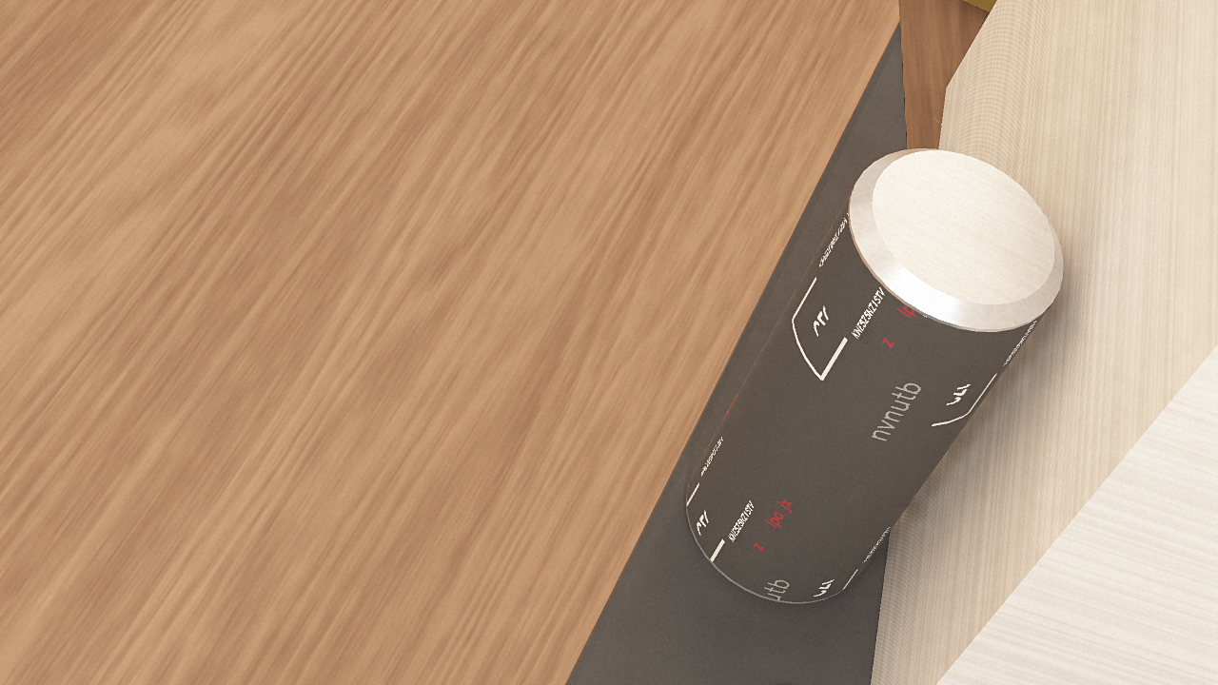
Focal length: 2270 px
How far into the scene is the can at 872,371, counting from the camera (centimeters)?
52.8 cm
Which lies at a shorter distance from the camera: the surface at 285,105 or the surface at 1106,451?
The surface at 1106,451
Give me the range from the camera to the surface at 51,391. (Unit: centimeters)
156.6 cm
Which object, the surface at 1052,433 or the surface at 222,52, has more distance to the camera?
The surface at 222,52
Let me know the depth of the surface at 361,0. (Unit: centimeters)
186.6 cm
